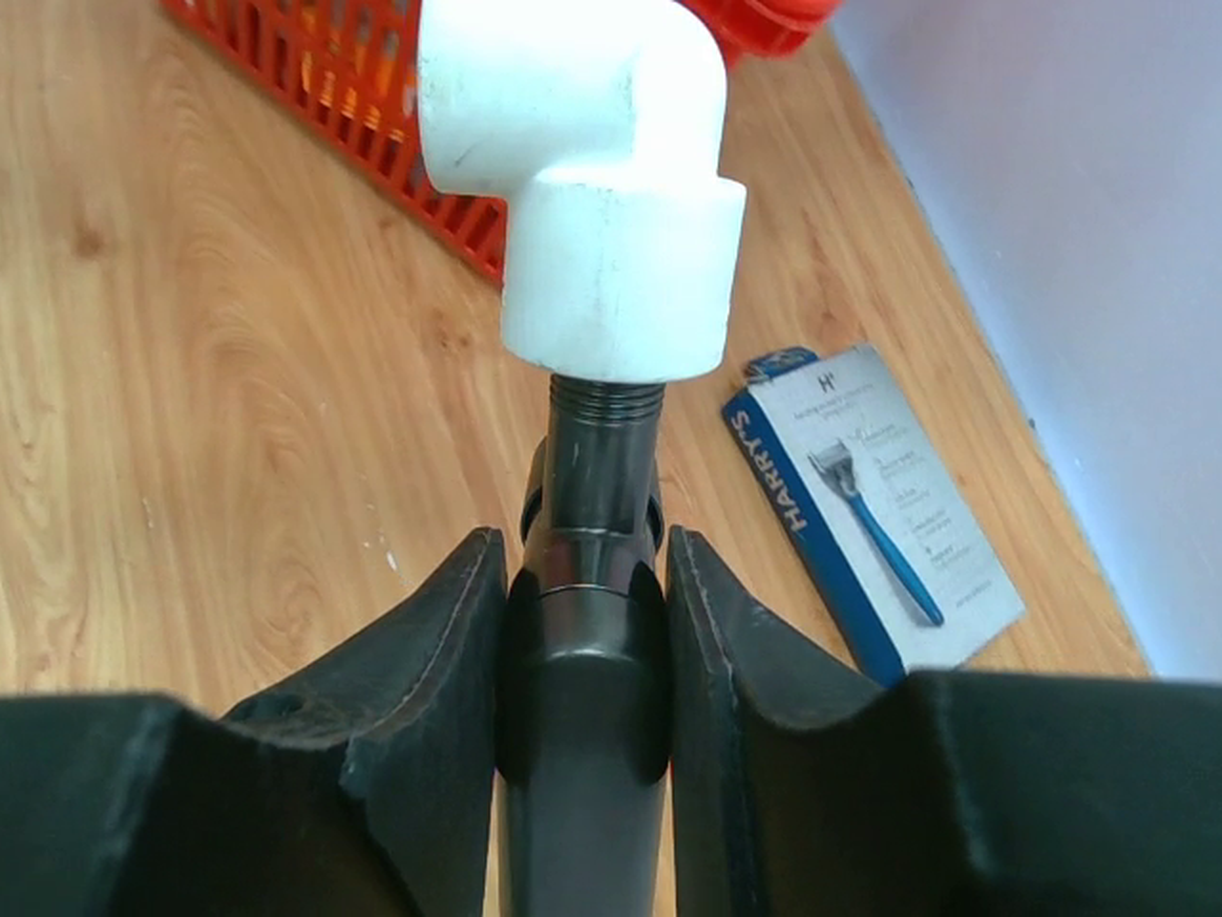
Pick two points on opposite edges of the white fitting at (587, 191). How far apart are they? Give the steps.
Physical span: about 4.4 cm
Endpoints: (443, 191), (743, 191)
Apparent span = 743 - 443 = 300 px
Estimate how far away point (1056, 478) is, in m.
0.606
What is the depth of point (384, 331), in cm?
41.3
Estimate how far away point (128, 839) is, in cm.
3.6
